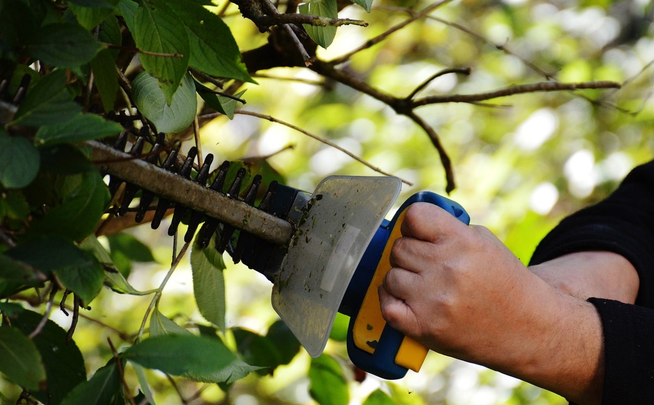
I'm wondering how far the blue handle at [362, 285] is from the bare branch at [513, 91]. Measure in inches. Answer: Approximately 11.6 inches.
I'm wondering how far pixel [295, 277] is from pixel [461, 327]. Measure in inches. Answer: Approximately 5.6 inches.
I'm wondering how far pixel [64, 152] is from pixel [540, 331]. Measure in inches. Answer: Approximately 17.0 inches.
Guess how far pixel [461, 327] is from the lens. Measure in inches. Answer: Approximately 28.6 inches.
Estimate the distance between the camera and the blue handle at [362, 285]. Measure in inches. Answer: Approximately 30.4 inches.
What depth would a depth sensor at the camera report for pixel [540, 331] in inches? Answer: Approximately 30.0 inches.
